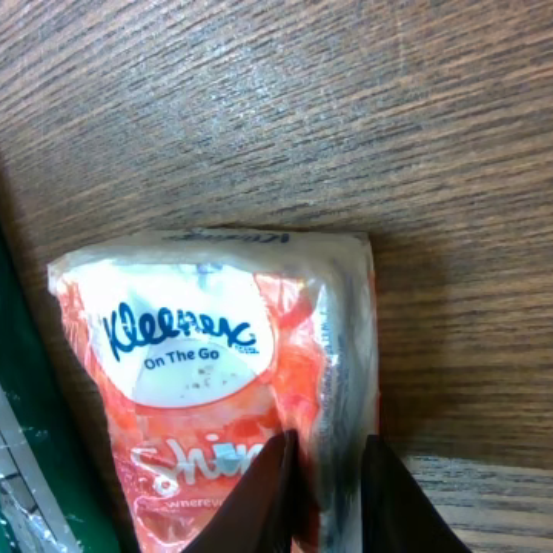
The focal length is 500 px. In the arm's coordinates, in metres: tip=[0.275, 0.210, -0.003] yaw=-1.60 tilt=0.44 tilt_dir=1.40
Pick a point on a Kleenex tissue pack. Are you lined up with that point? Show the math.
Kleenex tissue pack: pixel (211, 363)
Where the gripper would land: (327, 458)
Error right in the picture: about -0.017 m
Error up in the picture: about 0.023 m
Picture right, in the arm's axes = (cos(yaw), sin(yaw)) = (cos(-1.60), sin(-1.60)) = (-0.029, -1.000)
Picture up, in the arm's axes = (-sin(yaw), cos(yaw)) = (1.000, -0.029)
Move = error right * picture right + error up * picture up = -0.017 * (-0.029, -1.000) + 0.023 * (1.000, -0.029) = (0.023, 0.016) m
Goal = tip + move = (0.275, 0.210) + (0.023, 0.016) = (0.298, 0.226) m
Length of the move = sqrt(0.023^2 + 0.016^2) = 0.028 m
Lined up (within 0.02 m)? 0.028 >= 0.02, so no
